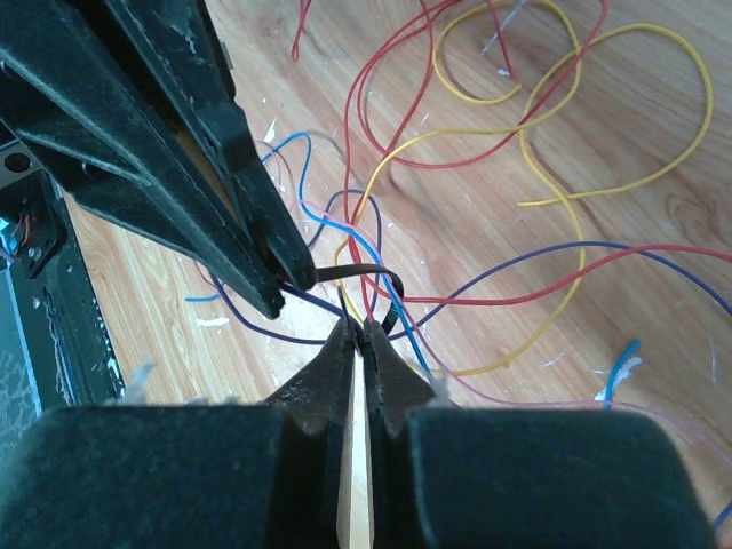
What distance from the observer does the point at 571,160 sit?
205 millimetres

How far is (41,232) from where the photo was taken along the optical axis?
17.75 inches

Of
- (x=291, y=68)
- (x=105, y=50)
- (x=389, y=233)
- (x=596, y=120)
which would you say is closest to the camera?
(x=105, y=50)

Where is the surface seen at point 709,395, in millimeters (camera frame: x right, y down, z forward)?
(134, 48, 169)

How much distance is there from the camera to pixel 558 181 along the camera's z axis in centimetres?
20.7

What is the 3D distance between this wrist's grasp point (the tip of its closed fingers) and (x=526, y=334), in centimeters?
10.1

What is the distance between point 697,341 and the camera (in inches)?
6.83

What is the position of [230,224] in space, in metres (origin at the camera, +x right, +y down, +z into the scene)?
(-0.026, -0.009, 0.089)

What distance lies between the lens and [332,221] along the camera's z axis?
271mm

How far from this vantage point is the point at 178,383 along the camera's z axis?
325mm

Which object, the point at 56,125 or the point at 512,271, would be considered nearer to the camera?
the point at 56,125

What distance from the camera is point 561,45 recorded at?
0.21 meters

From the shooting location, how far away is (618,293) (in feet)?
0.62

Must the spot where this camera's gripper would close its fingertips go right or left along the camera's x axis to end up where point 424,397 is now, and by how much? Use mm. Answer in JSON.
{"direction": "right", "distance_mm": 18}

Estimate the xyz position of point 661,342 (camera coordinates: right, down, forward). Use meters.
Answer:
(0.122, 0.029, 0.179)

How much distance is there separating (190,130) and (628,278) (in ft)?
0.59

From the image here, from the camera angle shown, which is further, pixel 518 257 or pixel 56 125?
pixel 518 257

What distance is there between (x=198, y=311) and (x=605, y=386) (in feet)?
0.86

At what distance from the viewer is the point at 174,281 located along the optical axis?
0.34 m

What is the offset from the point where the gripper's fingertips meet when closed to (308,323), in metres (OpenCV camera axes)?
(-0.027, 0.012, 0.122)

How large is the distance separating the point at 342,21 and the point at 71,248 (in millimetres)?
341

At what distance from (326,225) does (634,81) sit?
17.2 cm

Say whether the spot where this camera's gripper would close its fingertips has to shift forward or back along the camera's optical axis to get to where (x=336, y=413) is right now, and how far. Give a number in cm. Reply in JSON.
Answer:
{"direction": "back", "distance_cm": 7.5}

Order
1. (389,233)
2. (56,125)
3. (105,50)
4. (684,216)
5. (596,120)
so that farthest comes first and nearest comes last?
(389,233)
(596,120)
(684,216)
(56,125)
(105,50)

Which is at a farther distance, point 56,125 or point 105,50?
point 56,125

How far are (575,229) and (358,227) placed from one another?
0.381 feet
